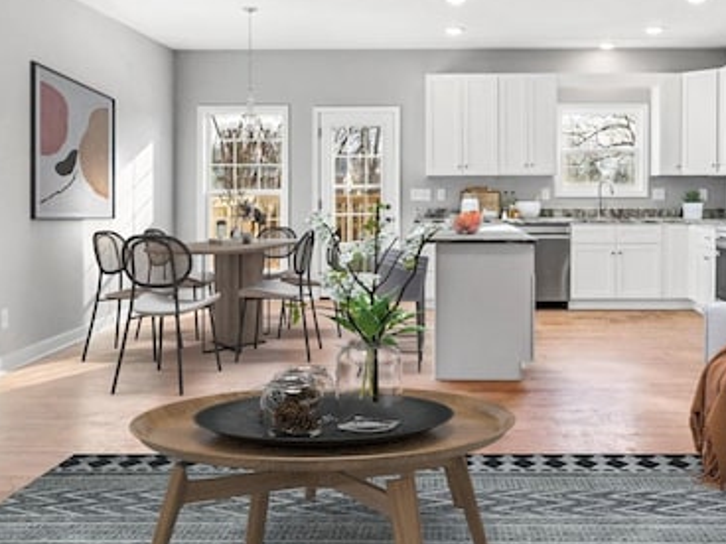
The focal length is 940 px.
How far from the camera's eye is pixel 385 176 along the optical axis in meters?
9.37

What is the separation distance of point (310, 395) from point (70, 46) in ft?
17.3

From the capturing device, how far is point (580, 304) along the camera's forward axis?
873 cm

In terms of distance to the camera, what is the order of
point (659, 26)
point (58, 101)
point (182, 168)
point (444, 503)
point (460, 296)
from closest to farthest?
point (444, 503) → point (460, 296) → point (58, 101) → point (659, 26) → point (182, 168)

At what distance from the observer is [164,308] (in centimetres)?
548

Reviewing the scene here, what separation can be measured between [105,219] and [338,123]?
2774mm

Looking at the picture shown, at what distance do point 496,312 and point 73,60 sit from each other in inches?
147

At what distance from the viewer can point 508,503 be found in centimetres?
323

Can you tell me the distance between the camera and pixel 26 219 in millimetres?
6185

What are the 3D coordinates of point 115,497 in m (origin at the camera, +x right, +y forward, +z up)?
(-0.85, 3.38, -0.78)

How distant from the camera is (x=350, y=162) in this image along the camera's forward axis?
30.9 feet

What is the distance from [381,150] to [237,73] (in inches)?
64.7

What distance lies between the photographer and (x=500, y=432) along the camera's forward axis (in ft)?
7.80

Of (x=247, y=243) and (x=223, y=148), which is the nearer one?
(x=247, y=243)

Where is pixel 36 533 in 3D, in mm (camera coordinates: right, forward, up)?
(-1006, 3048, -806)

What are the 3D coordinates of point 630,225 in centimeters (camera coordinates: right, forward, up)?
(250, 862, 43)

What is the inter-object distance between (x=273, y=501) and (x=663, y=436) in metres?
1.83

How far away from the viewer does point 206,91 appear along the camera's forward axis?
951cm

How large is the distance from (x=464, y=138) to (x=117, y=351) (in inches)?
160

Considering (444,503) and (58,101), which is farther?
(58,101)

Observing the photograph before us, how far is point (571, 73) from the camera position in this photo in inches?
356

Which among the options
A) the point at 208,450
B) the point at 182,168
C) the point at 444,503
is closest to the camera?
the point at 208,450

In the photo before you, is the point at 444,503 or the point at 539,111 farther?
the point at 539,111
